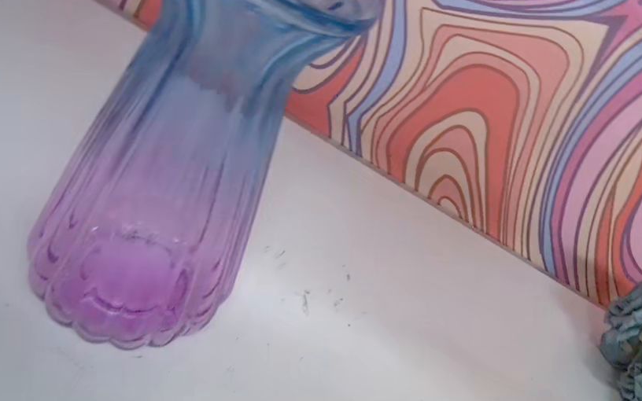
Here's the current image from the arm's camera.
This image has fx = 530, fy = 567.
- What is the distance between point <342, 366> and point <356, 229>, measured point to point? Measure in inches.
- Approx. 5.6 in.
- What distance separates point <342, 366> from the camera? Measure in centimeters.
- Approx. 38.1 cm.
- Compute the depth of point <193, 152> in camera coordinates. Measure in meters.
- Approx. 0.257 m.
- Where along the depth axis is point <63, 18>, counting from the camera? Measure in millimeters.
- Approx. 517 mm.
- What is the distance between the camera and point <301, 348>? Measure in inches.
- Approx. 14.9 in.
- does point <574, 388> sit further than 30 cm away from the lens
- Yes.
